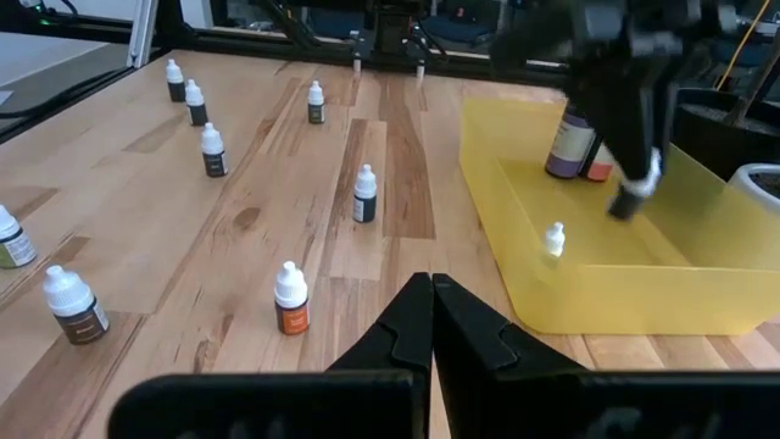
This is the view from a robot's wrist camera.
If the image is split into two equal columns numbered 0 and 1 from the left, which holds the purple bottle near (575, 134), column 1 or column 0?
column 1

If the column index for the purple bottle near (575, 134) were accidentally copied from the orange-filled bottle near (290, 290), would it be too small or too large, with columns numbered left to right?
too small

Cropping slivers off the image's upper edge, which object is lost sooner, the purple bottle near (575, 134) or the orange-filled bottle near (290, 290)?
the purple bottle

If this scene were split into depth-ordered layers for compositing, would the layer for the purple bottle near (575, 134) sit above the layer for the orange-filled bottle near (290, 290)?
no

